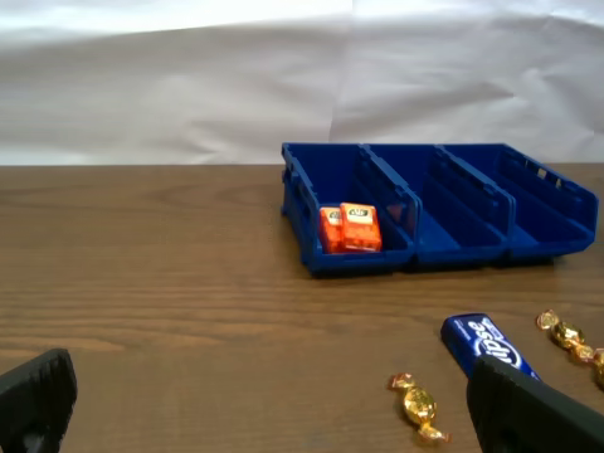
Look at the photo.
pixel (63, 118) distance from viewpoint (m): 0.52
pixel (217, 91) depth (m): 0.54
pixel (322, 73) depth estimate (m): 0.56
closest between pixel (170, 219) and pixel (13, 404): pixel (13, 404)
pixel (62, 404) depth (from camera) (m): 0.09
